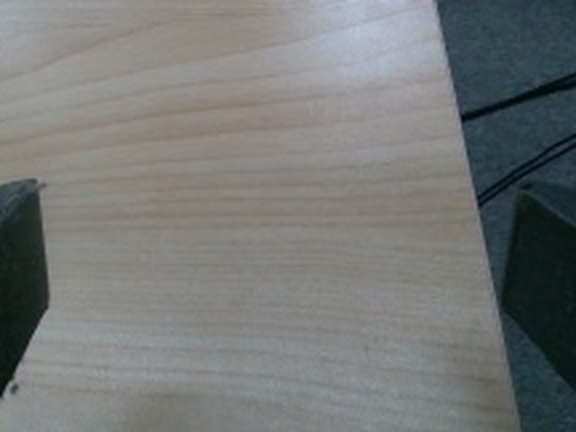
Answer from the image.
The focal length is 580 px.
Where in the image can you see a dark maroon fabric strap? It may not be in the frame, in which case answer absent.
absent
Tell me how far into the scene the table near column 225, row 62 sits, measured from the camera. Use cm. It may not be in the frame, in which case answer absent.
17.7
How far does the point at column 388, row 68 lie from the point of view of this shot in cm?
16.9
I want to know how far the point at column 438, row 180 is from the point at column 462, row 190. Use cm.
0.6
